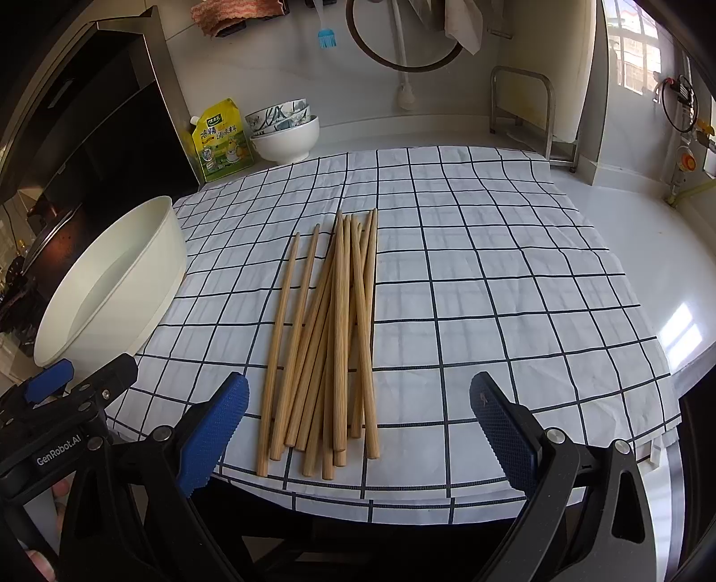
| the metal rack near (550, 112) camera range | 26.3 cm |
| the checked cloth near (492, 291) distance from the surface at (396, 323) | 8.4 cm |
| the checked cloth near (492, 291) depth estimate | 20.4 cm |
| proximity winner the surface at (403, 339) vs the surface at (474, 394) | The surface at (474, 394) |
| dist the surface at (474, 394) to the metal rack near (550, 112) | 44.1 cm |
| depth excess of the surface at (505, 326) over the surface at (225, 441) | 9.8 cm |
| the surface at (475, 207) range from camera | 28.1 cm |
| farther from camera (the surface at (396, 323) vs the surface at (200, 105)) | The surface at (200, 105) |
